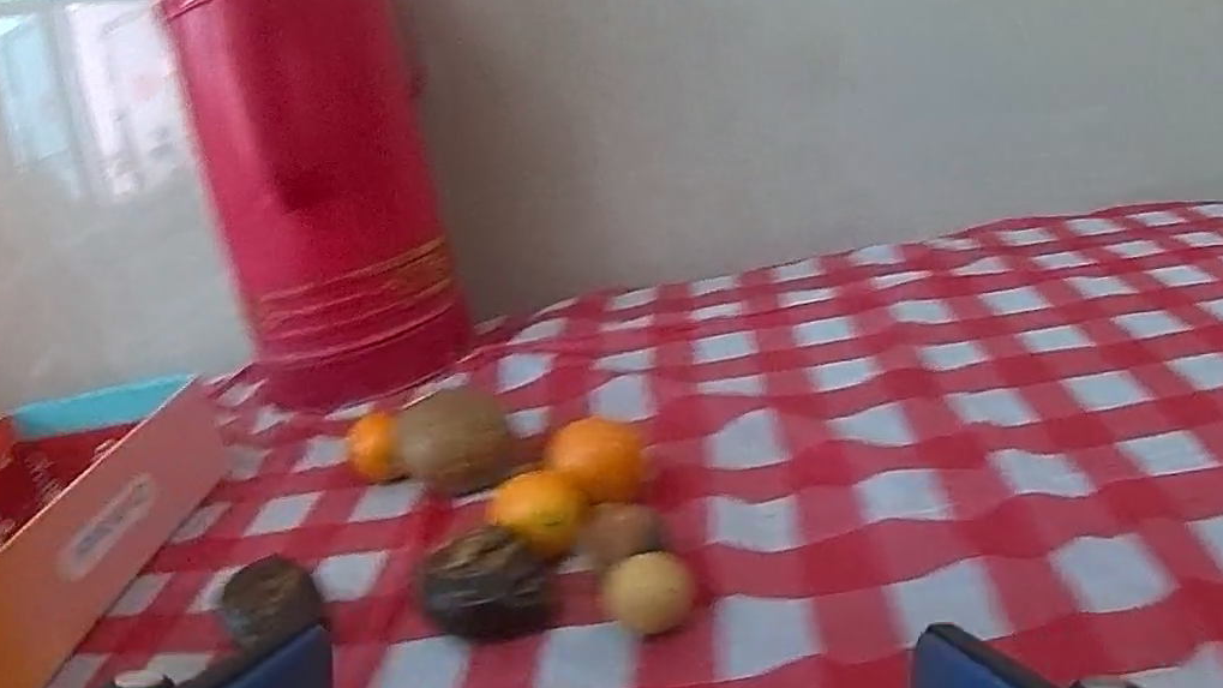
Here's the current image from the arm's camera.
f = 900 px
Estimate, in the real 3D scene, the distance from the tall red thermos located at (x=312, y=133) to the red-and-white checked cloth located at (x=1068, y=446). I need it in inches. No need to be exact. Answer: 17
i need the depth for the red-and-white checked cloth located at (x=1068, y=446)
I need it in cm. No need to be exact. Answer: 32
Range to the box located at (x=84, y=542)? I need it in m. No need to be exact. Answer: 0.34
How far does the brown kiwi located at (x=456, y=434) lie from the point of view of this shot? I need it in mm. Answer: 378
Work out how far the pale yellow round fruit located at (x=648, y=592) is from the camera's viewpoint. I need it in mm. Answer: 266
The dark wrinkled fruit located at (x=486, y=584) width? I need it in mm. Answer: 46
